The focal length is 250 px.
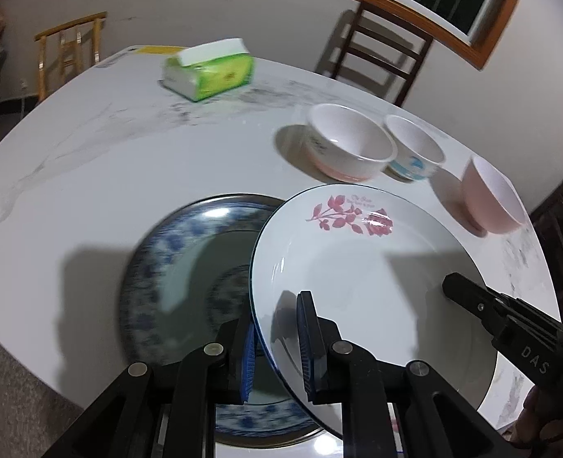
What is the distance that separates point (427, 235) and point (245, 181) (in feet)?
0.624

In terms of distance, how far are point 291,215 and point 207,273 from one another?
0.086 metres

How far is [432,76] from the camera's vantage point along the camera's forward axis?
2.958 ft

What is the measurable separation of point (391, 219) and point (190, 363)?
0.543ft

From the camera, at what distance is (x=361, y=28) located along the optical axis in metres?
0.736

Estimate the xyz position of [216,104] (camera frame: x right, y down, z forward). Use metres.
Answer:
(-0.101, -0.196, 0.355)

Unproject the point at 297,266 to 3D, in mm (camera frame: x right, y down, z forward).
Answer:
(9, 21, 144)

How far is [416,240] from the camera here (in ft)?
0.577

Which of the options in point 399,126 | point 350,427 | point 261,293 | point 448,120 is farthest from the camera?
point 448,120

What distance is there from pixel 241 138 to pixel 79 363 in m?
0.310

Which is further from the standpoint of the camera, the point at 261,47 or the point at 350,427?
the point at 261,47

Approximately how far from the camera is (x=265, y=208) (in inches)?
8.84

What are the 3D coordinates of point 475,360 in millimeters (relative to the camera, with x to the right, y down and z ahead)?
(131, 87, 115)

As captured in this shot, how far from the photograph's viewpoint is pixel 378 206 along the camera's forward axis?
17.8 centimetres

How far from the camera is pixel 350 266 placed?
161 mm

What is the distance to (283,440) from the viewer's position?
11.8cm

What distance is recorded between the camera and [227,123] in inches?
13.01

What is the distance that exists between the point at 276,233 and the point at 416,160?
0.878ft

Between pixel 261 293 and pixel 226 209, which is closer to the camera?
pixel 261 293

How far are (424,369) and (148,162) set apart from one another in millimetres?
303

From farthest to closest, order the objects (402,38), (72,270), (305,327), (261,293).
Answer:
(402,38) → (72,270) → (261,293) → (305,327)

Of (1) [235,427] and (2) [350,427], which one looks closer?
(2) [350,427]

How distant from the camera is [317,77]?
532 millimetres
